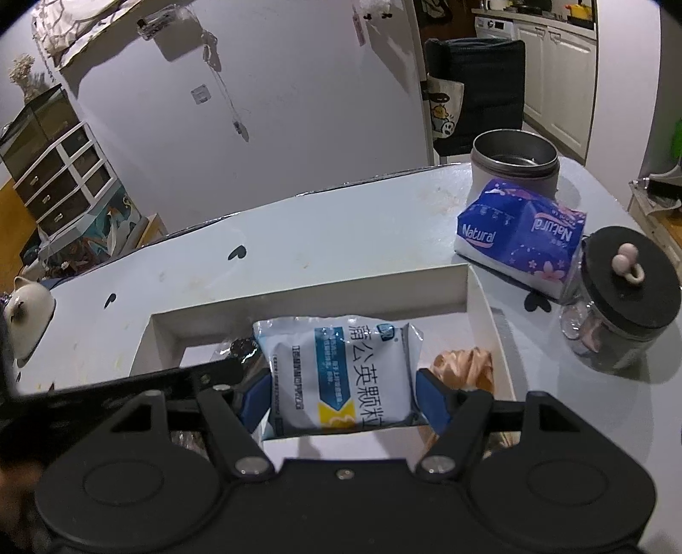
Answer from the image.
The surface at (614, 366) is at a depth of 19 cm.
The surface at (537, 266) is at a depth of 24 cm.
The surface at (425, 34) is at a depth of 211 cm.
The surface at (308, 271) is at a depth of 35 cm.
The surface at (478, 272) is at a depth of 30 cm.
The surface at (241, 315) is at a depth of 29 cm.
